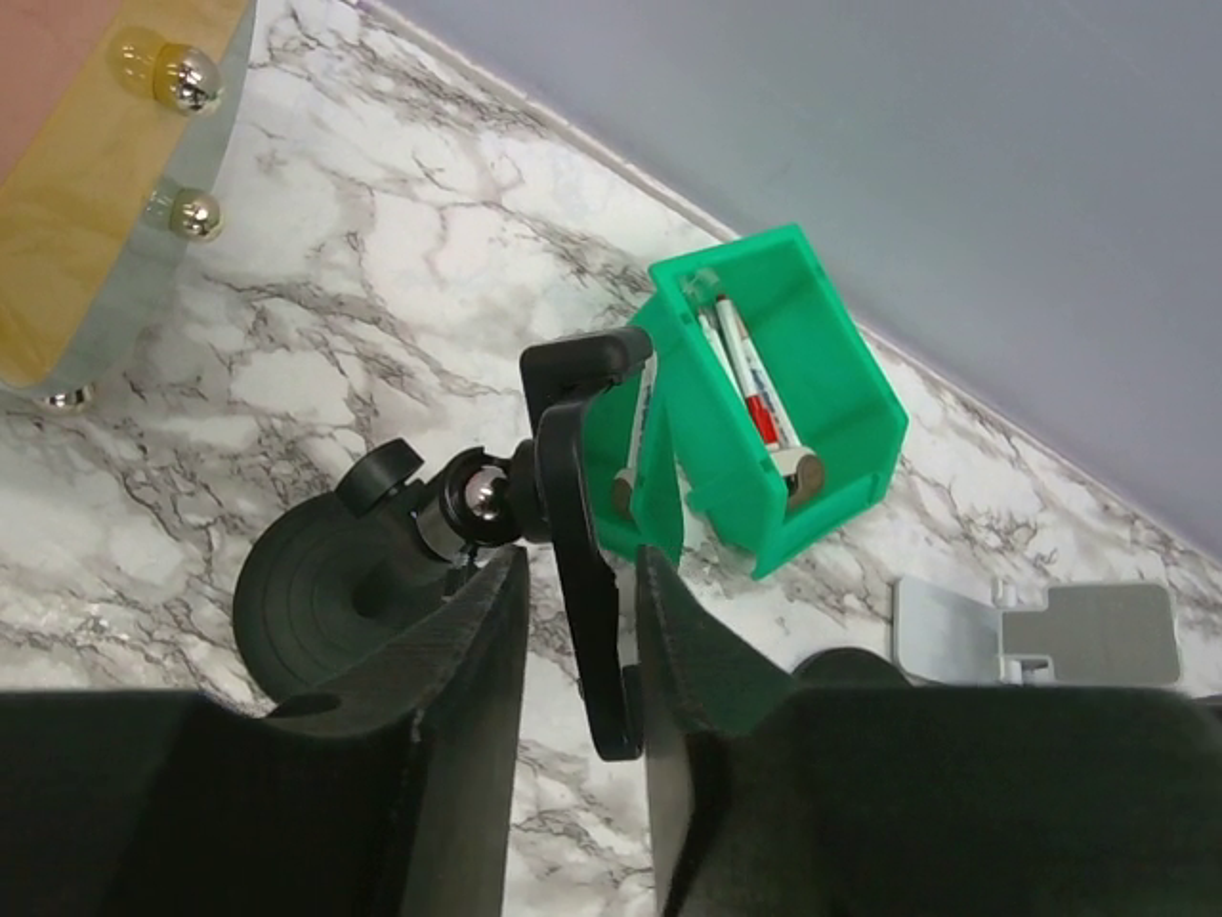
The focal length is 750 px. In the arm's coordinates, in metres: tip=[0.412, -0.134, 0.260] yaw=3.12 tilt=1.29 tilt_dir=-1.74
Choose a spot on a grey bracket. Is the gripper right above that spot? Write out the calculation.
Grey bracket: at (1096, 635)
Going straight down, the gripper lands at: (583, 562)
Error right in the picture ≈ 0.399 m
Error up in the picture ≈ 0.035 m, ignoring height (the point only appears below the landing spot because of the viewpoint)
Picture right, in the arm's axes = (cos(yaw), sin(yaw)) = (cos(3.12), sin(3.12)) = (-1.000, 0.022)
Picture up, in the arm's axes = (-sin(yaw), cos(yaw)) = (-0.022, -1.000)
Move = error right · picture right + error up · picture up = 0.399 · (-1.000, 0.022) + 0.035 · (-0.022, -1.000) = (-0.400, -0.026) m
Goal = tip + move = (0.412, -0.134) + (-0.400, -0.026) = (0.012, -0.160) m
Length of the move = √((-0.400)² + (-0.026)²) = 0.401 m
Lined up (within 0.02 m)? 0.401 ≥ 0.02, so no
